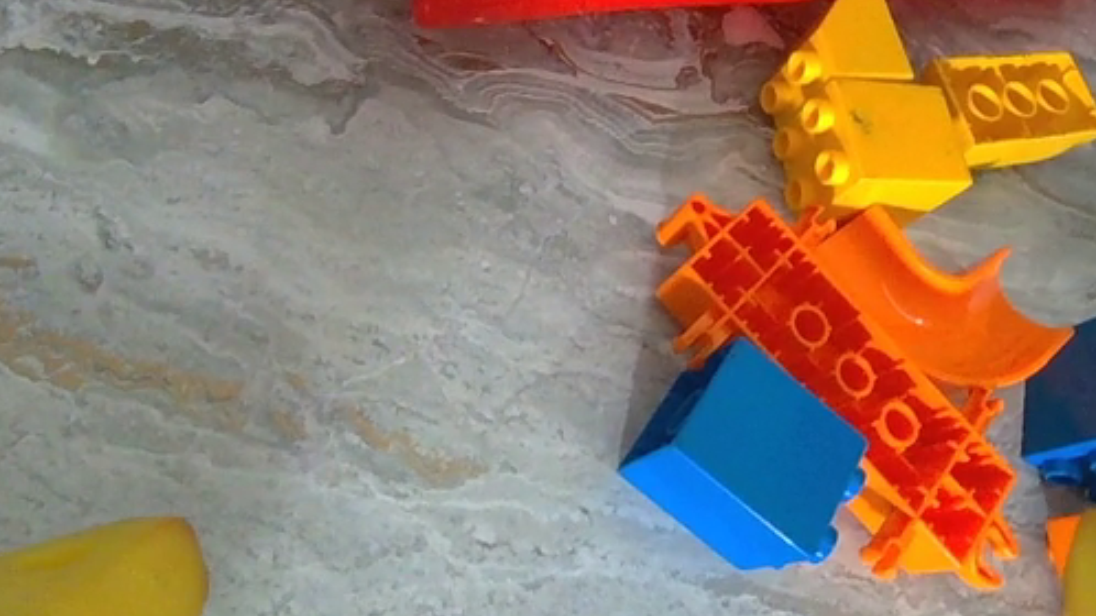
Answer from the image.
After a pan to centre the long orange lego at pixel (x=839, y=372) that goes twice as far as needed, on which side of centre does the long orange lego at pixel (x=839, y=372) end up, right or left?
left
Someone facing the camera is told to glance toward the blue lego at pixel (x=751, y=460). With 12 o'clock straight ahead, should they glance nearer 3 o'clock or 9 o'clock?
9 o'clock
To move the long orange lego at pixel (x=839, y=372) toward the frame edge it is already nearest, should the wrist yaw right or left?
left
